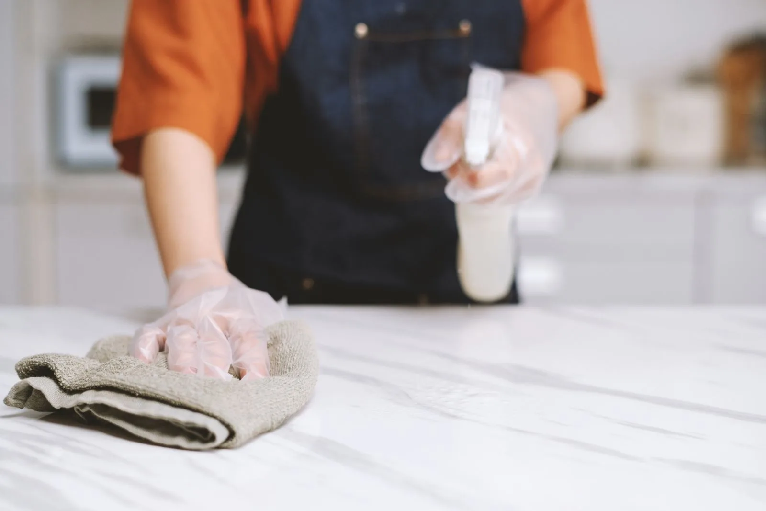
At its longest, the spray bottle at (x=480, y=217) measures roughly 21.9 cm.
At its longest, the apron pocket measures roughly 19.4 cm.
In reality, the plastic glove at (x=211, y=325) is 11.8 cm wide.
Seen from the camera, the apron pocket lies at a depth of 125.2 cm.
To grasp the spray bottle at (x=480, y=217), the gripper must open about 5.4 cm.
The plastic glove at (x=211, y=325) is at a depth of 88.2 cm.
